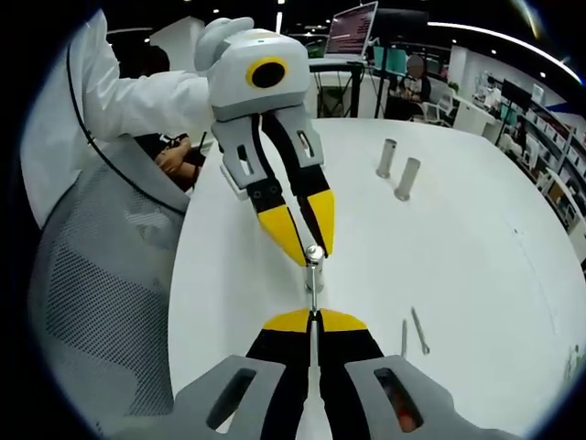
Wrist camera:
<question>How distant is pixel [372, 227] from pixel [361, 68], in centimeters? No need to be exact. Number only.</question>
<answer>53</answer>
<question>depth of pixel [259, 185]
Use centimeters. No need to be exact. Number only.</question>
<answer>13</answer>
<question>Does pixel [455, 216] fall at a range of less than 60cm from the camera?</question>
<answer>Yes.</answer>
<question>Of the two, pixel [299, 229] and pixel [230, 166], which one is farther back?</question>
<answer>pixel [299, 229]</answer>
